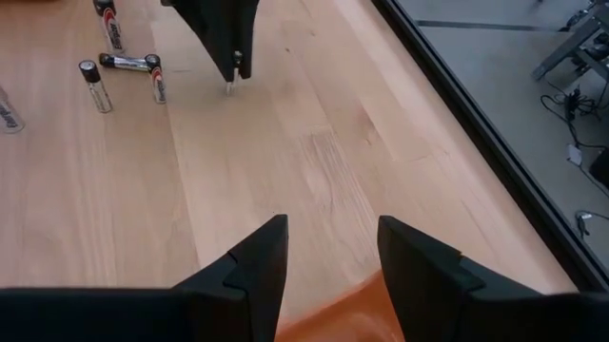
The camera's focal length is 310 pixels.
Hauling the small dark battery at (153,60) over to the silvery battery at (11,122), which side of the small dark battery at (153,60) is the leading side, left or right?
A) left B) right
A
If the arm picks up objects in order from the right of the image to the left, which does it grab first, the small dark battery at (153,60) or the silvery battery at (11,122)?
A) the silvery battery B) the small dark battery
B
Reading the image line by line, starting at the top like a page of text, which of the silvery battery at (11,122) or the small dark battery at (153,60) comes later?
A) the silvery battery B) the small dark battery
A
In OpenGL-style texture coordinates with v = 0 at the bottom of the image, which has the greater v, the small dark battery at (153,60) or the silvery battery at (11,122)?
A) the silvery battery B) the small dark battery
B
